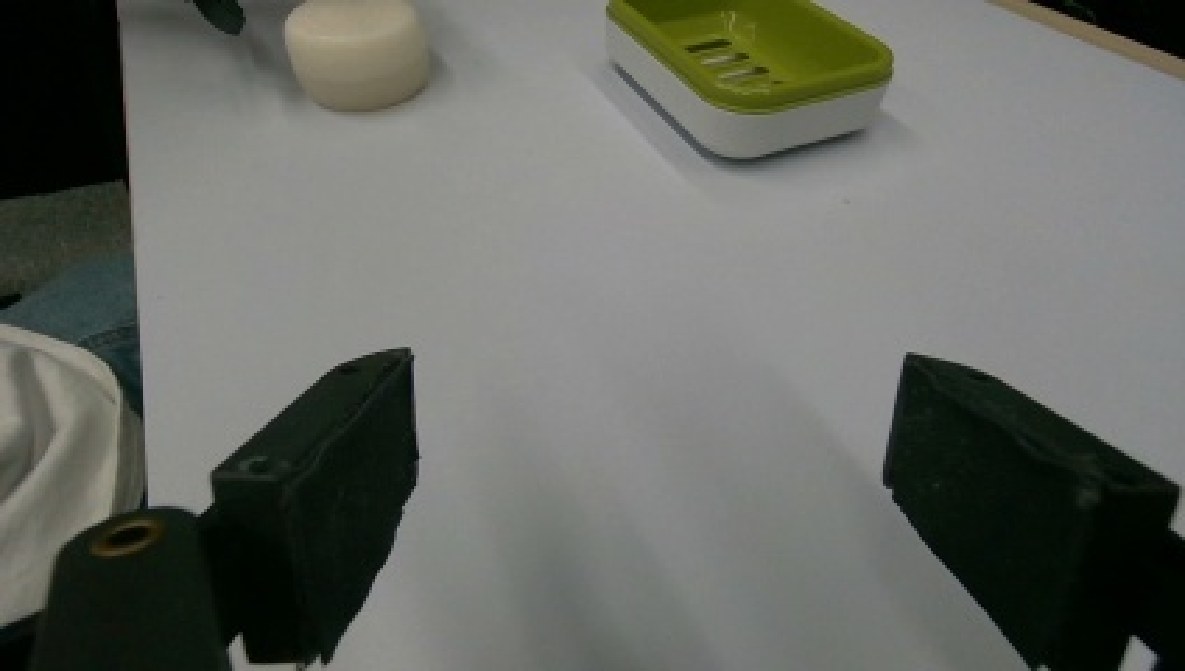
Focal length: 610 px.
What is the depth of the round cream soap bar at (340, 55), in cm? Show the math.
Real size ~ 6.3 cm
Edges: (289, 55), (426, 55)
Apparent size = 426 - 289 = 137 px
Depth = focal length * real size / apparent size = 610 * 6.3 / 137 = 28.1 cm
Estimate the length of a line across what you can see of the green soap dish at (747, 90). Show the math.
Real size ~ 11.0 cm
Edges: (635, 79), (887, 79)
Apparent size = 887 - 635 = 252 px
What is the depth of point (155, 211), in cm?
24.4
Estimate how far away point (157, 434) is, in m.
0.176
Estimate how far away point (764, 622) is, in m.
0.144
